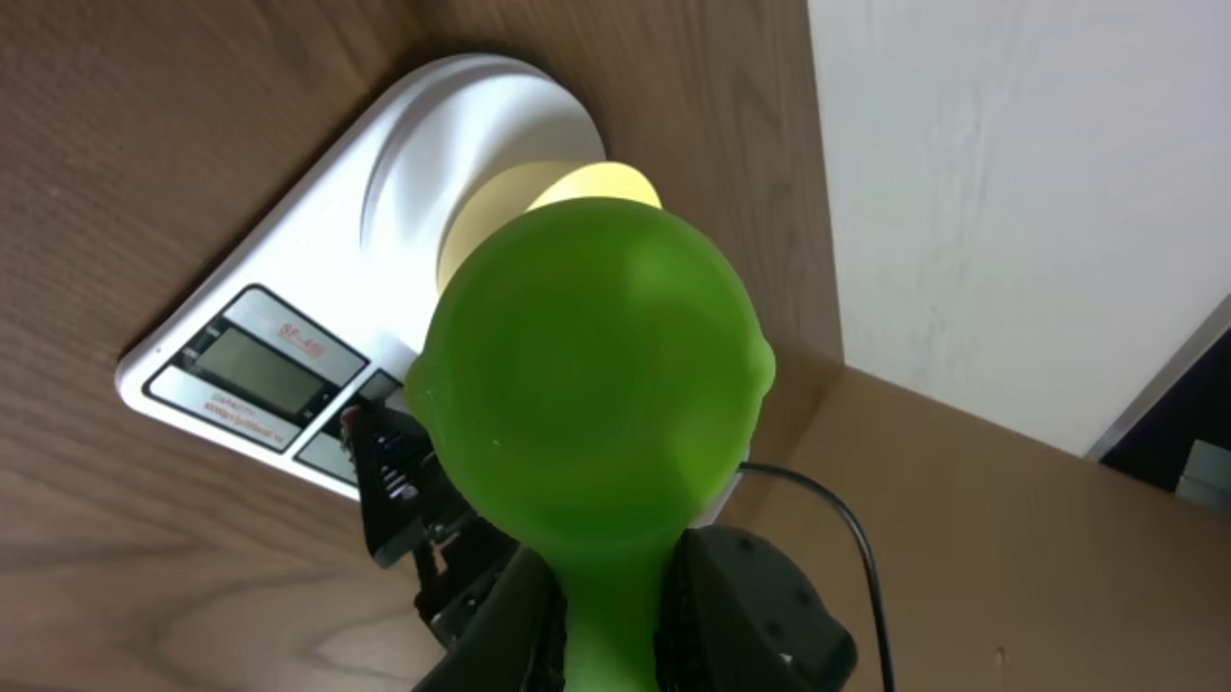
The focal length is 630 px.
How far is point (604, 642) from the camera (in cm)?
8.3
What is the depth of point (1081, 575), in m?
0.787
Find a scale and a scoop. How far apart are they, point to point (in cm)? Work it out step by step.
Scale: at (289, 343), depth ≈ 25.0 cm
Scoop: at (591, 375), depth ≈ 7.8 cm
Offset across the image ≈ 13.0 cm
Depth offset = 25.0 - 7.8 = 17.2 cm
Distance = sqrt(offset across the image^2 + depth offset^2) = sqrt(13.0^2 + 17.2^2) = 21.6 cm
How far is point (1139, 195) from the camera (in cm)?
47.9
